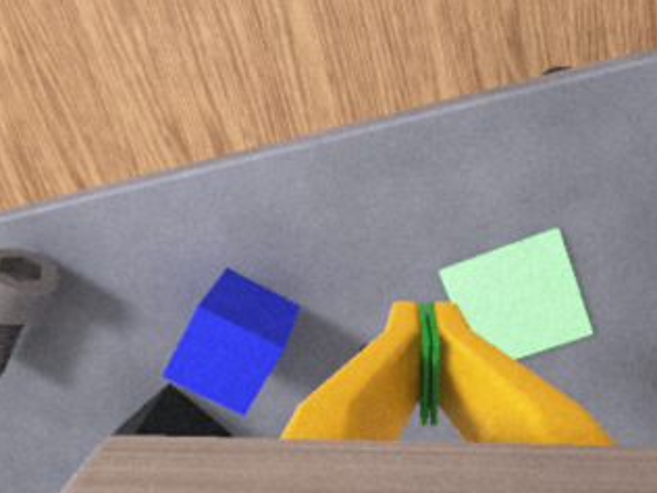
Q1. please estimate depth for the cube at pixel 231,342
I need it in cm. Digits only.
A1. 20.8

Q2. please estimate depth for pixel 256,402
I need it in cm. Digits only.
A2. 26.2

Q3. please estimate depth for the tile at pixel 520,296
I need it in cm. Digits only.
A3. 22.3

